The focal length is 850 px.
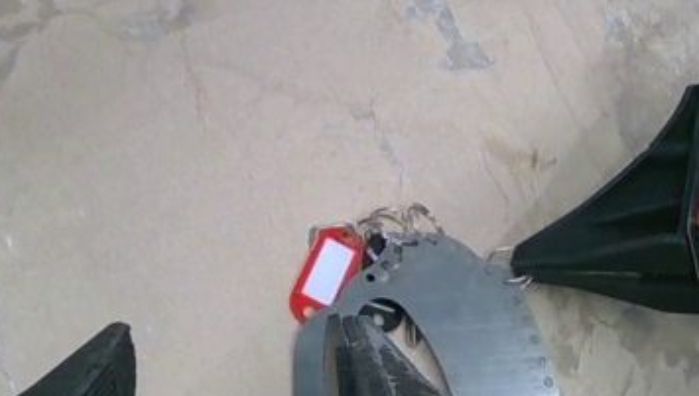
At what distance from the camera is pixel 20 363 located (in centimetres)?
31.8

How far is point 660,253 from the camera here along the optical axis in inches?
14.09

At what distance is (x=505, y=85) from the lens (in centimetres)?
46.7

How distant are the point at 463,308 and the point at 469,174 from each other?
0.076 m

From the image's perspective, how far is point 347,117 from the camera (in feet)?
1.381

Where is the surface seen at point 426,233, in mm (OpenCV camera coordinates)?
(35, 17, 407)

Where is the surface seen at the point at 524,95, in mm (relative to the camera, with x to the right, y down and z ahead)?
(94, -56, 468)

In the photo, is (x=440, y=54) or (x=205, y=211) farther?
(x=440, y=54)

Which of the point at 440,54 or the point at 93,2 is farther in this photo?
the point at 440,54

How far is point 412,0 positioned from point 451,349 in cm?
19.9

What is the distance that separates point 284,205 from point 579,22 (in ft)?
0.758

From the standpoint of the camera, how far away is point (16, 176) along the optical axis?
0.349 metres

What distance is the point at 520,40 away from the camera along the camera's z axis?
486mm

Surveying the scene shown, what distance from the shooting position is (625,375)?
16.17 inches

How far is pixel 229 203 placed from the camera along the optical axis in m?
0.378

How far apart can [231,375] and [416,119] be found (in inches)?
6.56

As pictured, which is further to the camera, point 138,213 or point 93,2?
point 93,2

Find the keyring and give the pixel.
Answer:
(465, 324)
